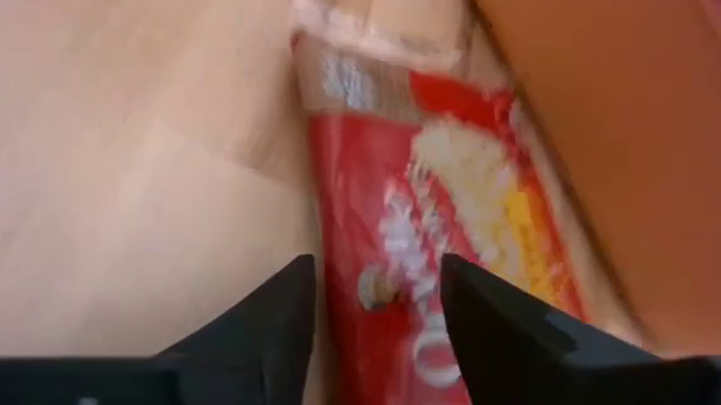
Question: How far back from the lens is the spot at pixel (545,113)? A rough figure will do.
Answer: Looks like 19 cm.

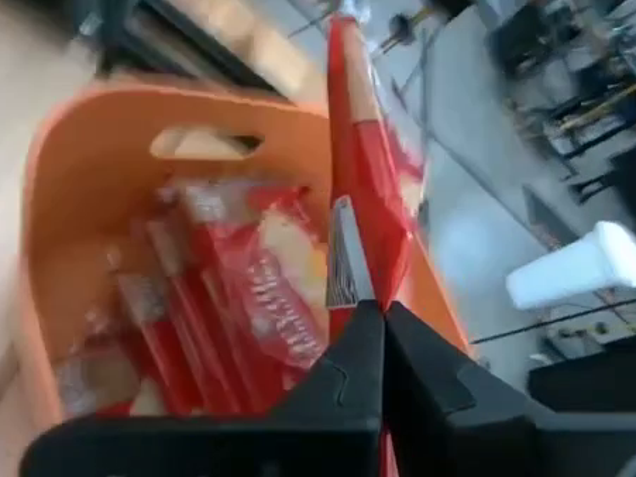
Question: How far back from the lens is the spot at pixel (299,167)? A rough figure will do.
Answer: Looks like 27 cm.

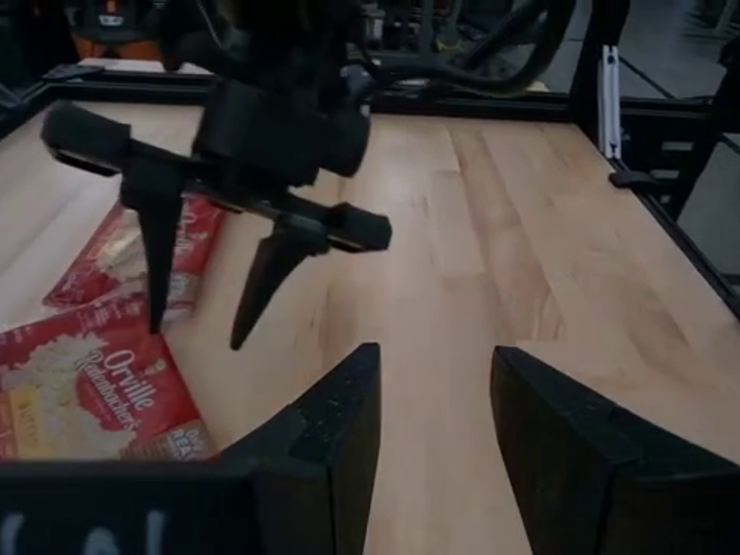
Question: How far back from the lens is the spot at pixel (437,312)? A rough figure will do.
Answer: Looks like 38 cm.

